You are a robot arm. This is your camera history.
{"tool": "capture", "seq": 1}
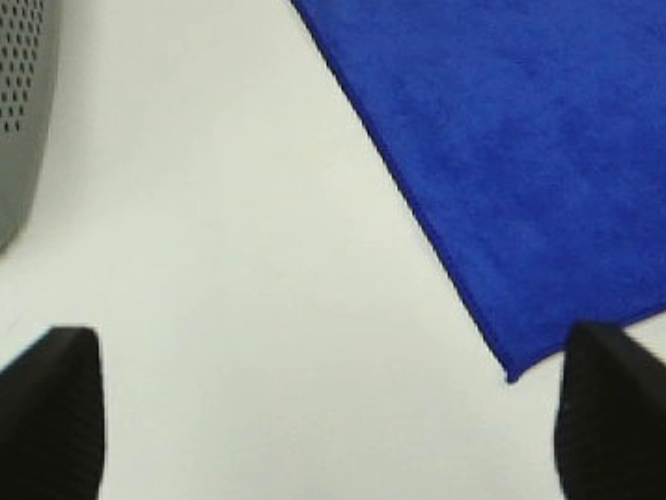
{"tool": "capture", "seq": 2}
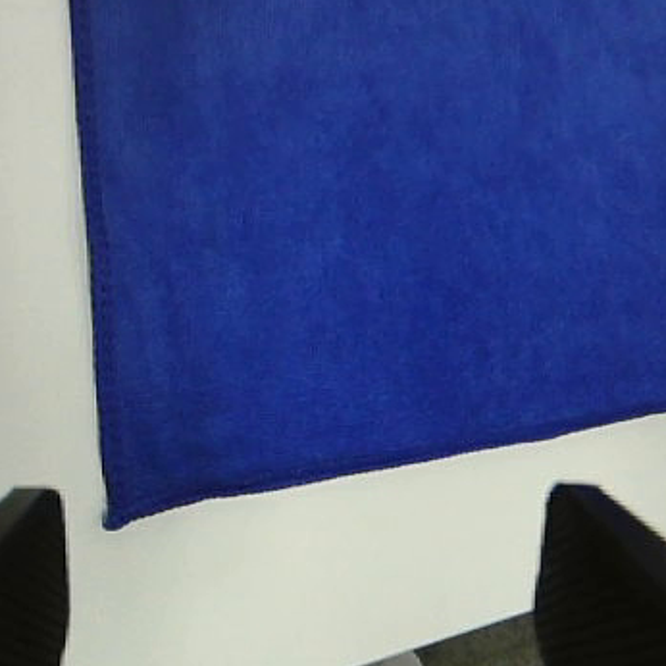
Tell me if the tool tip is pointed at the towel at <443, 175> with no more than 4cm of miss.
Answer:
No.
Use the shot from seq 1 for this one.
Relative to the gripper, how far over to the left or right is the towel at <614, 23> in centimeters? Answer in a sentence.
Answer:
It's 16.6cm right.
